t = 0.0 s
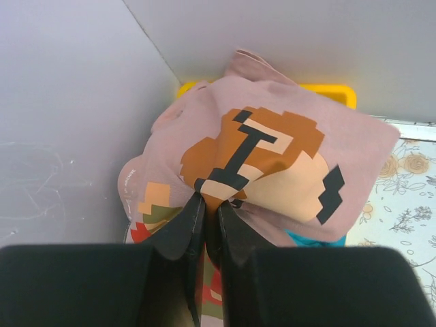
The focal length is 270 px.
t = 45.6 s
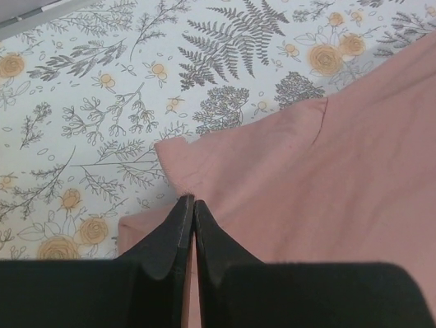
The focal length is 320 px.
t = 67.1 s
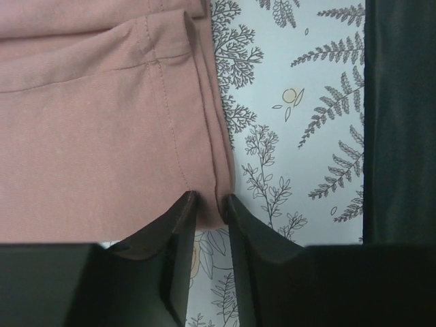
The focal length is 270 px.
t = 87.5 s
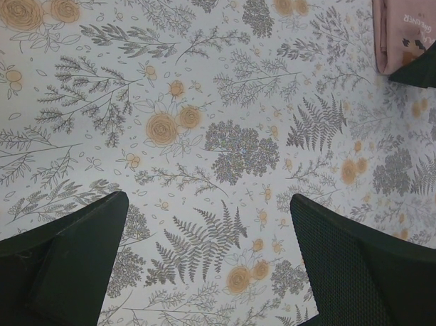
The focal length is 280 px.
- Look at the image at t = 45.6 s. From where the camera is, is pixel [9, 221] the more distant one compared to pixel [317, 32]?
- Nope
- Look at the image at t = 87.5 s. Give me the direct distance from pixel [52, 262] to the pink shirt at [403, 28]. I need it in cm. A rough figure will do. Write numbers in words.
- Seventy-two centimetres
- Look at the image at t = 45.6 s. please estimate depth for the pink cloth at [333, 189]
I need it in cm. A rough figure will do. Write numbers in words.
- Thirty-three centimetres
